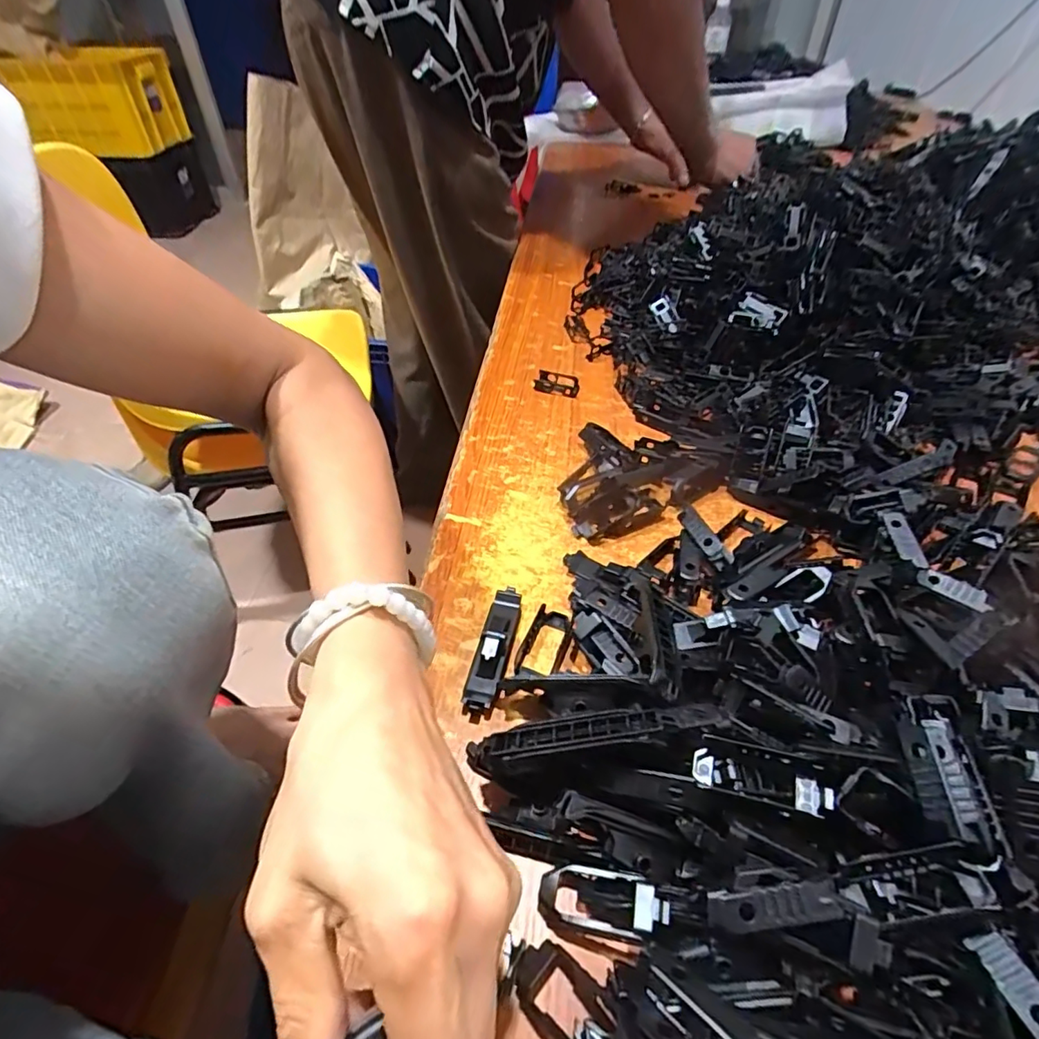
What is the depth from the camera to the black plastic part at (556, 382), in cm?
51.2
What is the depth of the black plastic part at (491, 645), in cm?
31.5
